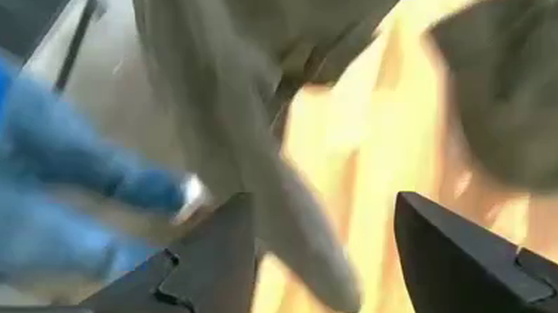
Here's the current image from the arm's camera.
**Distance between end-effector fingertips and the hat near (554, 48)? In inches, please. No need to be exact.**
11

